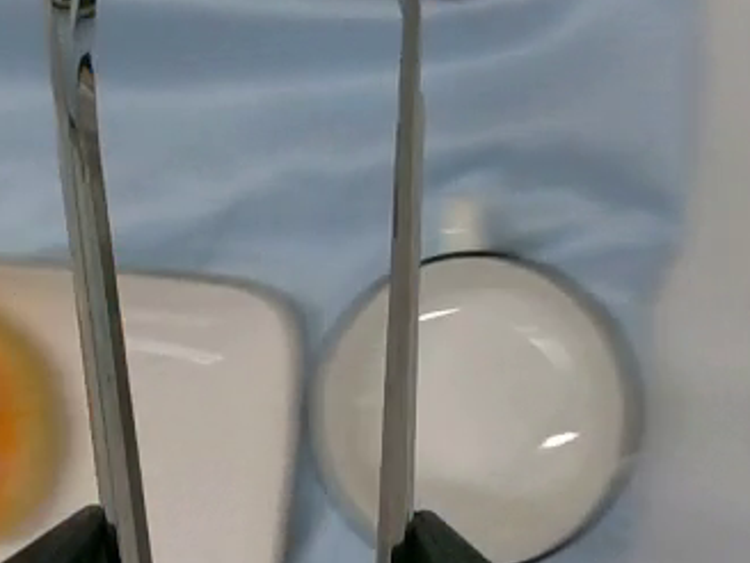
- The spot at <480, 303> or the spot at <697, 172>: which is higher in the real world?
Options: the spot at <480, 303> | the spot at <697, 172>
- the spot at <480, 303>
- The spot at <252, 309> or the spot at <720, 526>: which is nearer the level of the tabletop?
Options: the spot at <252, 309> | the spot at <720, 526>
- the spot at <720, 526>
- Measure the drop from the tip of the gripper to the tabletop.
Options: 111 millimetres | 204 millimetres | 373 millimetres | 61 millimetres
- 204 millimetres
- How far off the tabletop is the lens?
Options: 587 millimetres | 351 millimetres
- 351 millimetres
